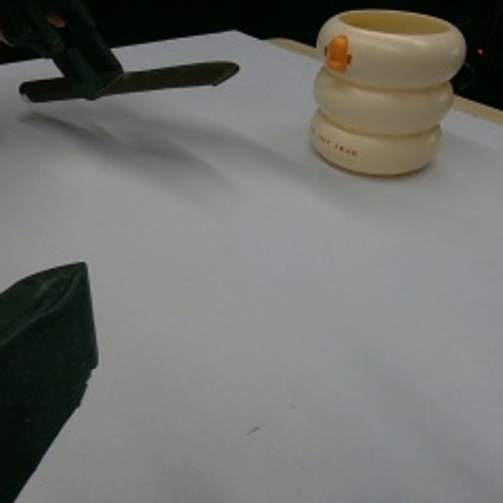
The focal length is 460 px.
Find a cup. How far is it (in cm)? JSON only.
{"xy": [386, 89], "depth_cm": 30.2}
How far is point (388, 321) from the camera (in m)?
0.227
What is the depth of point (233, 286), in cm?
24.4
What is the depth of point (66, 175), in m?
0.333
